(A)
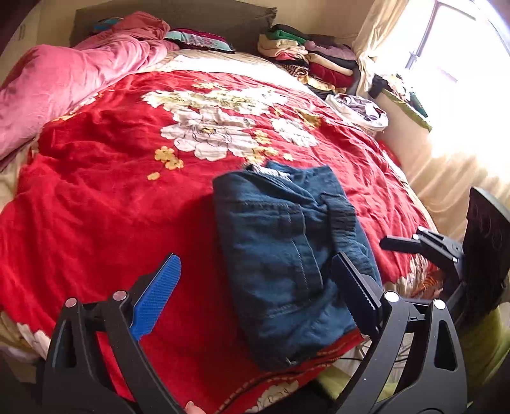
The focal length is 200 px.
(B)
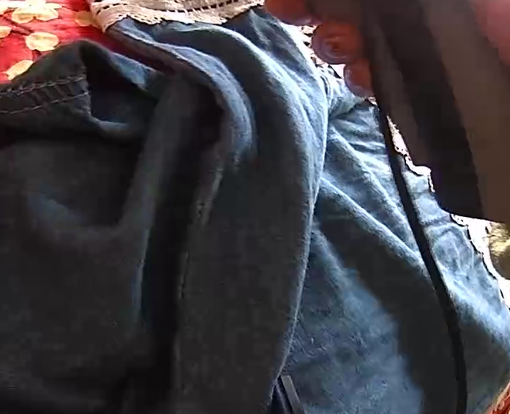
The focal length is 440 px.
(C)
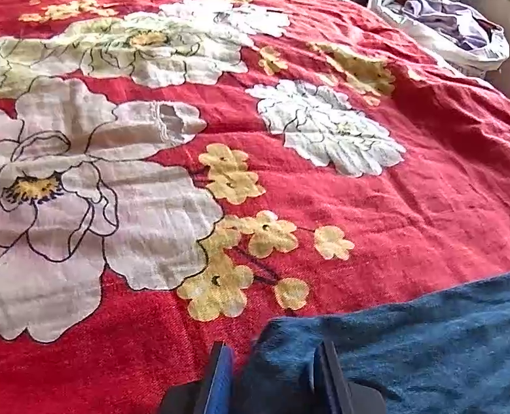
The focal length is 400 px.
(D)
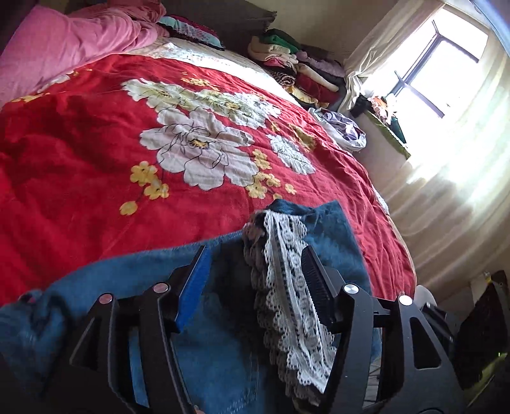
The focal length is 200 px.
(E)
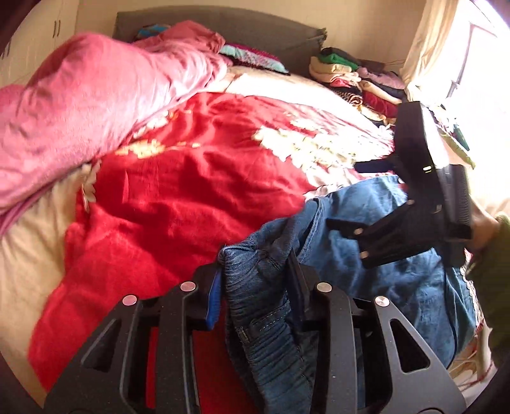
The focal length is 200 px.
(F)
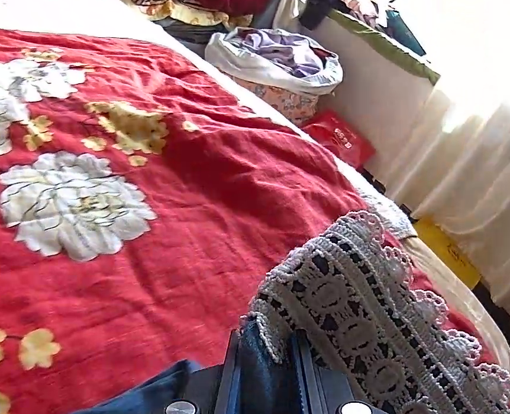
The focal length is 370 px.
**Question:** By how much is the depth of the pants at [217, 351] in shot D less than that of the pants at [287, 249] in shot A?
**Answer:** 2.1 in

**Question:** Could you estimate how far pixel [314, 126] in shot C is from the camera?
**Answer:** 10.3 in

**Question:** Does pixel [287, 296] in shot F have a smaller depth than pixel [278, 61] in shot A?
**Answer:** yep

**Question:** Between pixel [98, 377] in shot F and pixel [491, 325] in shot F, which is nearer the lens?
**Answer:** pixel [98, 377] in shot F

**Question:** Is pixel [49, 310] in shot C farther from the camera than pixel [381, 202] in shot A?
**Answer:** nope

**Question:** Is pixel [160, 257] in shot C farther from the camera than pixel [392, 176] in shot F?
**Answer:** nope

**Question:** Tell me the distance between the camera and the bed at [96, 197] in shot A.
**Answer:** 6.8 in

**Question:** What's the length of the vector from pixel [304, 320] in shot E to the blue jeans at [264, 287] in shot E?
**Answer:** 2.1 in

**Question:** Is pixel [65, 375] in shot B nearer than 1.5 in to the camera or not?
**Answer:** nope

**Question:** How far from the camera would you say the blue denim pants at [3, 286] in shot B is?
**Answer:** 3.8 in

